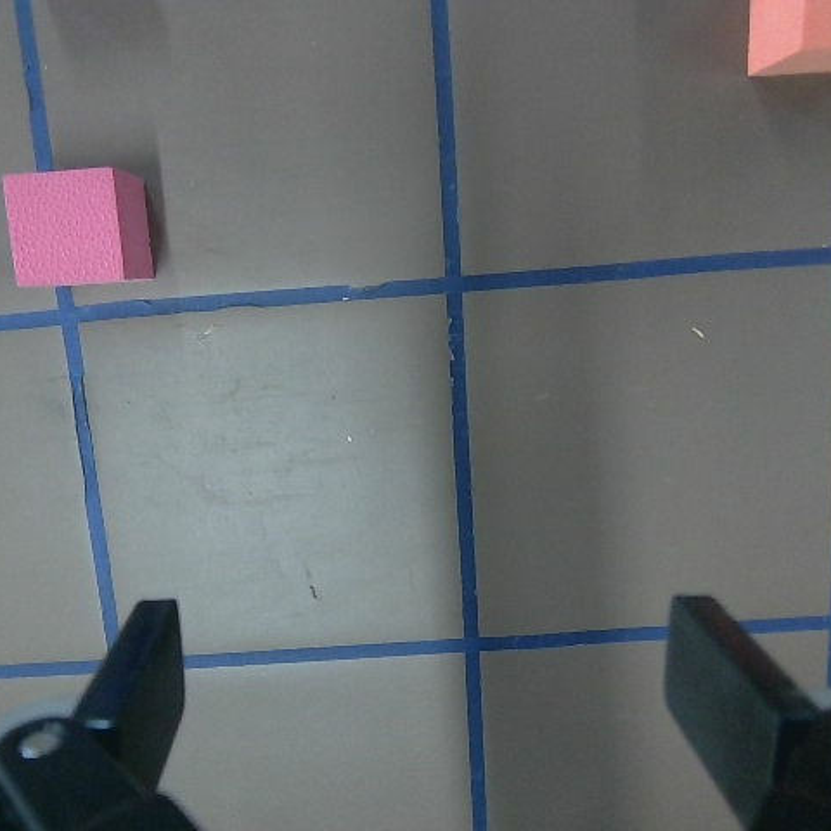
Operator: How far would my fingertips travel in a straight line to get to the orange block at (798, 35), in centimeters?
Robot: about 40.3 centimeters
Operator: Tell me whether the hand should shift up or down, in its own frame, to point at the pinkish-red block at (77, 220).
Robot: up
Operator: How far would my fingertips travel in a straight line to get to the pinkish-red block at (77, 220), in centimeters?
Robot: about 35.2 centimeters
